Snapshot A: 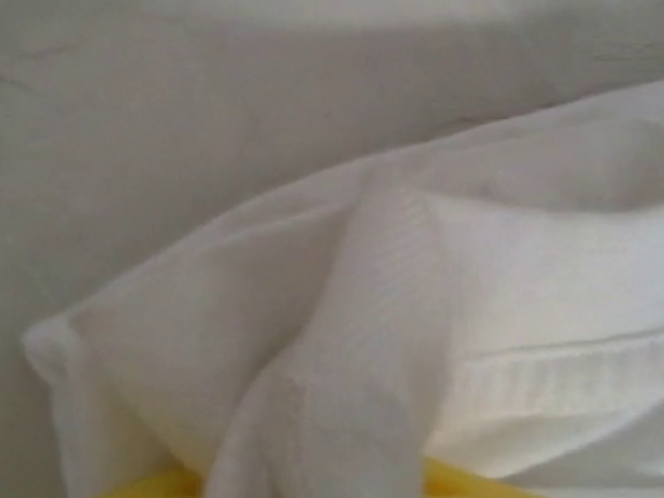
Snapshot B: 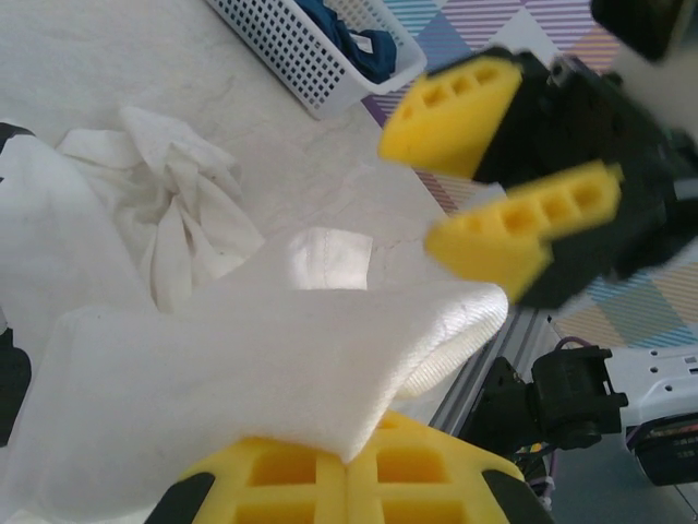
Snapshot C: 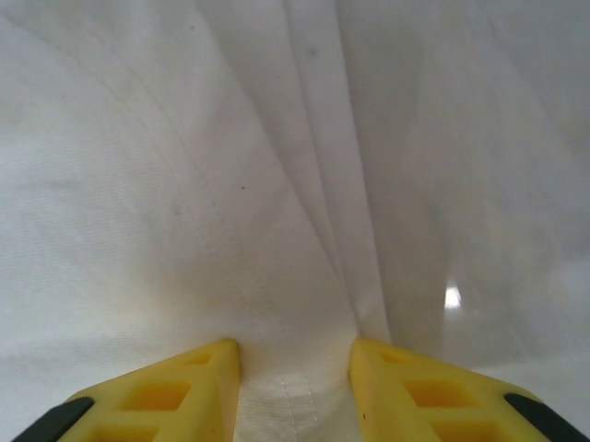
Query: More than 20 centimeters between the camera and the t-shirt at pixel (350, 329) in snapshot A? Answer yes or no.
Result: No
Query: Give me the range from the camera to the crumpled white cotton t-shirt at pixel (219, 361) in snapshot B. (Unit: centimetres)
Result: 8.3
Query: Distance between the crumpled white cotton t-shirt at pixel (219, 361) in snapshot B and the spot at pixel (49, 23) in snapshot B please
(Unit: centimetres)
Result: 46.8
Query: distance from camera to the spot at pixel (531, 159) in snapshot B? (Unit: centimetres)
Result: 20.5
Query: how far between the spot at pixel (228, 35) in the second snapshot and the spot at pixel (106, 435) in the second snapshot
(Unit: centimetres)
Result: 58.4
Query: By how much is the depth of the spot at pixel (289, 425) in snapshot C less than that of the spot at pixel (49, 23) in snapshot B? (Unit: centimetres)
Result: 30.0
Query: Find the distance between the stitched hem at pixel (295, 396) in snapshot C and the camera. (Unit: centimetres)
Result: 9.3
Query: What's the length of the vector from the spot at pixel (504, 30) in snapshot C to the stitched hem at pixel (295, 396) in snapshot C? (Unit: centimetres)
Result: 9.2
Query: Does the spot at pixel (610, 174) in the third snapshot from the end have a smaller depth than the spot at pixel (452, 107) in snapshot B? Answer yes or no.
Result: Yes
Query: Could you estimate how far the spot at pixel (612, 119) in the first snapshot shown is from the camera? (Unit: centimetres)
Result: 14.5
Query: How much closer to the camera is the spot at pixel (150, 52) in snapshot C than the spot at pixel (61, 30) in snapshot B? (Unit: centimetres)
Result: 32.8
